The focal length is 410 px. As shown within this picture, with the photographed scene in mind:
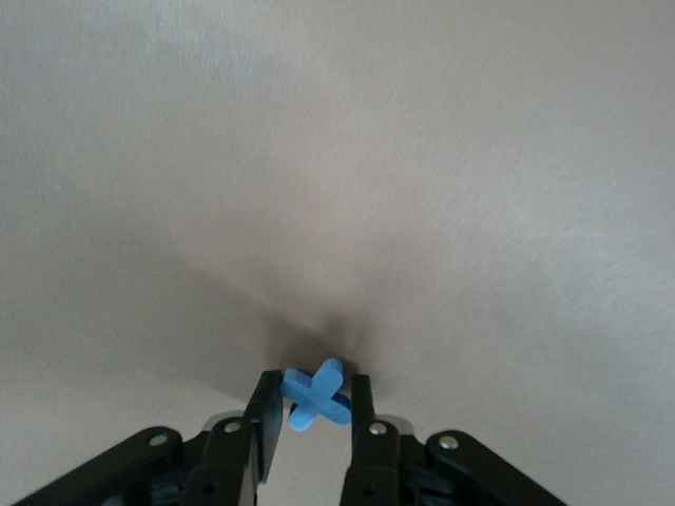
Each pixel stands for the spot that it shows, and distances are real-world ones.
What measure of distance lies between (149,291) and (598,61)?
0.577 ft

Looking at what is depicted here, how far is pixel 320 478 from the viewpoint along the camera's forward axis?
17.1 cm

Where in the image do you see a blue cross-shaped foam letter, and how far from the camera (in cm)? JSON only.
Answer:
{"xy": [314, 393], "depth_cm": 14.8}

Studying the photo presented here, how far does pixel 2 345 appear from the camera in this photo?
15.7 centimetres

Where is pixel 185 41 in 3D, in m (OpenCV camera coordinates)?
(-0.051, -0.071, 0.133)

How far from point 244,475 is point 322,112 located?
0.110 metres

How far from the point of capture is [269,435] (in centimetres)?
13.3

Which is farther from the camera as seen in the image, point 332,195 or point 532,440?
point 532,440

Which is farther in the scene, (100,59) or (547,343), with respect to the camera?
(547,343)

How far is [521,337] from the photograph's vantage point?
0.157 meters

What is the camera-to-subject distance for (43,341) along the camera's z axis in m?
0.157

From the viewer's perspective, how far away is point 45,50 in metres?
0.133

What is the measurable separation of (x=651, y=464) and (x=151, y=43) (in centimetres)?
25.0

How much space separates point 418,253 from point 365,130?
47mm

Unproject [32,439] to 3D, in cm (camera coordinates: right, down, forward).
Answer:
(-12.7, 7.5, 16.7)

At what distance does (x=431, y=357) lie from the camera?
158 mm

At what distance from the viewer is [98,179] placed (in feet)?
0.468
